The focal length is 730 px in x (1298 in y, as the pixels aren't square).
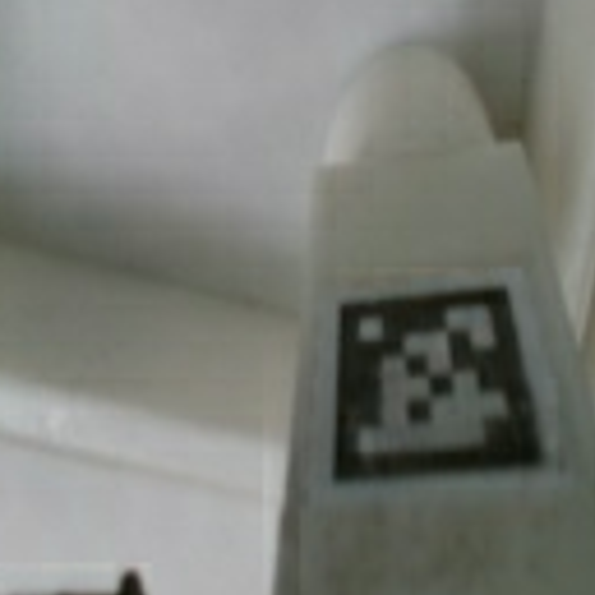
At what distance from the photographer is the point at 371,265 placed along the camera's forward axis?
3.52 inches

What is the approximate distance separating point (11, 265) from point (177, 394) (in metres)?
0.038

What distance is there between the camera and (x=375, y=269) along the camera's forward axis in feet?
0.291

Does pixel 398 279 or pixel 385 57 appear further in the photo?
pixel 385 57

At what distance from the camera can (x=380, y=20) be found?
0.129 m

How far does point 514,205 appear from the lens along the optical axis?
0.306ft

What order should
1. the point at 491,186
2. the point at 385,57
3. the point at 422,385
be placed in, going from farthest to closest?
the point at 385,57, the point at 491,186, the point at 422,385

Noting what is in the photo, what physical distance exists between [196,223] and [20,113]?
3.4 cm

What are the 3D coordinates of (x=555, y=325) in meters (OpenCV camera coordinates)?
(0.029, 0.002, 0.079)

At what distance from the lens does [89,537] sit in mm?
133

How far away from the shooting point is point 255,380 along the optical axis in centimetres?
13.2

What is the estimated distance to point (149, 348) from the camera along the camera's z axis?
13.4 cm

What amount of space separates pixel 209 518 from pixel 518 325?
6.8 centimetres

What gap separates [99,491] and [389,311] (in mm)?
67

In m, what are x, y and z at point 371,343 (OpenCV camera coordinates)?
(0.008, 0.003, 0.081)

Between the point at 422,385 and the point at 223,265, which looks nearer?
the point at 422,385

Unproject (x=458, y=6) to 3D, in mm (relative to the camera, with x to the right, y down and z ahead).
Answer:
(29, -29, 127)

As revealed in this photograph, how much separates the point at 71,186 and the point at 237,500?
4.7cm

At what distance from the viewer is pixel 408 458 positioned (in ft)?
0.227

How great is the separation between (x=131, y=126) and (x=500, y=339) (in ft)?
0.269

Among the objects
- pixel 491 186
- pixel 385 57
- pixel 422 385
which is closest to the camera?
pixel 422 385

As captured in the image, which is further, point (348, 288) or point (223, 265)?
point (223, 265)

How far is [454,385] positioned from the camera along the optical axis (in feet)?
0.247
